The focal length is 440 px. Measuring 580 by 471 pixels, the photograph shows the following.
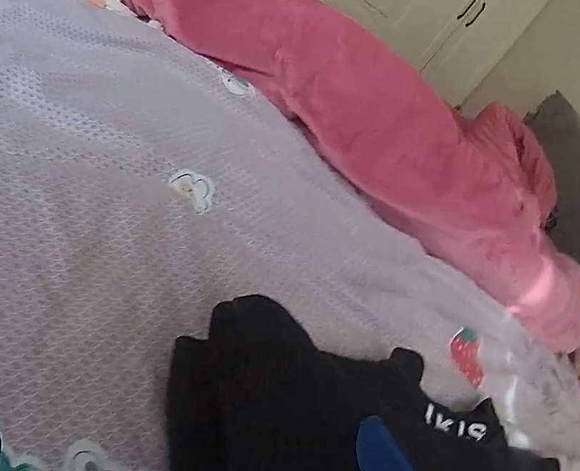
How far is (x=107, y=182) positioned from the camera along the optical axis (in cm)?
22.8

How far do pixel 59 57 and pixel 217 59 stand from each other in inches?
8.94

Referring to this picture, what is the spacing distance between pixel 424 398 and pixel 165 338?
198mm

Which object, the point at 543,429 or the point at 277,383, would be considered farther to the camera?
the point at 543,429

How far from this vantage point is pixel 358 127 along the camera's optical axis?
47.8 cm

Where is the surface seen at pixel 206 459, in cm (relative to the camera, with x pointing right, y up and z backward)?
(-2.9, -8.6, -15.2)

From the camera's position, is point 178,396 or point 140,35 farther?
point 140,35

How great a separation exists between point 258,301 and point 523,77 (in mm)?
3231

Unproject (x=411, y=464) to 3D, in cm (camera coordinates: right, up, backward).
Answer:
(2.9, -4.8, -8.6)

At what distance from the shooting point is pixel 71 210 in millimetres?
199

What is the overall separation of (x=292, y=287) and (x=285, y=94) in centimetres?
26.7

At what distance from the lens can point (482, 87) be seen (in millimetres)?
2738

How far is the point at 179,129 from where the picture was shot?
1.028ft

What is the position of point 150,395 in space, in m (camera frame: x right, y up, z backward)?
(-0.058, -0.068, -0.171)

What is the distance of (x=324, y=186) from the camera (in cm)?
41.7

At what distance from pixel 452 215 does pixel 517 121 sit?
0.919m

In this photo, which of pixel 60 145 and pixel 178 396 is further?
pixel 60 145

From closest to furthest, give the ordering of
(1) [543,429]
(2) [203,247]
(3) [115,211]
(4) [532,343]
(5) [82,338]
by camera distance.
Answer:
(5) [82,338] → (3) [115,211] → (2) [203,247] → (1) [543,429] → (4) [532,343]

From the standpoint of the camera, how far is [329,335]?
0.278 m

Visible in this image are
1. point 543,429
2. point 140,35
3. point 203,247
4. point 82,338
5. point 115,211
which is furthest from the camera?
point 543,429

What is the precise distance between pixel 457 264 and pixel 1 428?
49.2 centimetres

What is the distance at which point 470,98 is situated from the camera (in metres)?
2.790

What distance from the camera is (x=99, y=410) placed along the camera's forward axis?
150 millimetres
